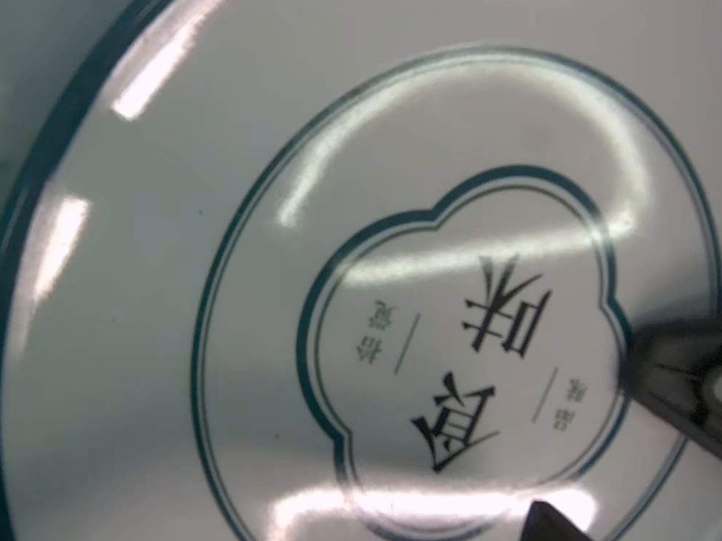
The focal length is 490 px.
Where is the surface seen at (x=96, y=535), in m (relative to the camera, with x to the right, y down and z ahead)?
(-0.046, 0.043, 0.079)

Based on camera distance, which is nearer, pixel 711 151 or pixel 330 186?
pixel 330 186

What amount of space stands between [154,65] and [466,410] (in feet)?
0.311

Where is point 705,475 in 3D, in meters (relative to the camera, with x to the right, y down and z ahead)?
(0.093, 0.053, 0.157)

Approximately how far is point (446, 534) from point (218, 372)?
70 mm

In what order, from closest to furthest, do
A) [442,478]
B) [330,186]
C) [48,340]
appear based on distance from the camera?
[48,340] < [330,186] < [442,478]

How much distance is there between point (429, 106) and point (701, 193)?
75mm

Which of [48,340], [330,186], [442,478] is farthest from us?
[442,478]

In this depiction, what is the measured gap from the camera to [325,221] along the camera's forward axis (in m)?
0.093

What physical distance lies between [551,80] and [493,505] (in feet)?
0.302

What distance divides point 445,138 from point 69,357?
3.08 inches

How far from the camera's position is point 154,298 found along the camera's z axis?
0.078 meters

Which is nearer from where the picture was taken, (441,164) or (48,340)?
(48,340)

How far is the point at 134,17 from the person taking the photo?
67 millimetres

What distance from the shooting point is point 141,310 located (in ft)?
0.254

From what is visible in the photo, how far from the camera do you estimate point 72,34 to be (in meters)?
0.072

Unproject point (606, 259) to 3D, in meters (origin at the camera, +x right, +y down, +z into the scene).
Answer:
(0.055, -0.003, 0.127)

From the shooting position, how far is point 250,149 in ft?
0.266

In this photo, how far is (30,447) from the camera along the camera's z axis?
2.76 inches

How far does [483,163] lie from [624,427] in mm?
81

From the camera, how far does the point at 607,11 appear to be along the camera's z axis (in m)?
0.103

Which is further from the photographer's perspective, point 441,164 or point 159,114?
point 441,164

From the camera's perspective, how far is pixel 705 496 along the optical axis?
15.8 centimetres
